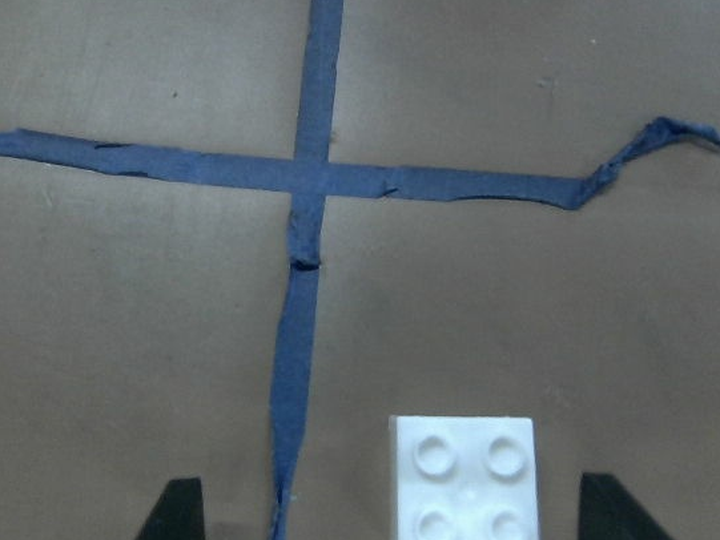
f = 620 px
* **measured depth of the surface at x=192, y=248 (cm):** 17.5
* **depth reading for the surface at x=144, y=447 (cm):** 16.3
* **the surface at x=216, y=29 distance to camera (cm):** 19.2
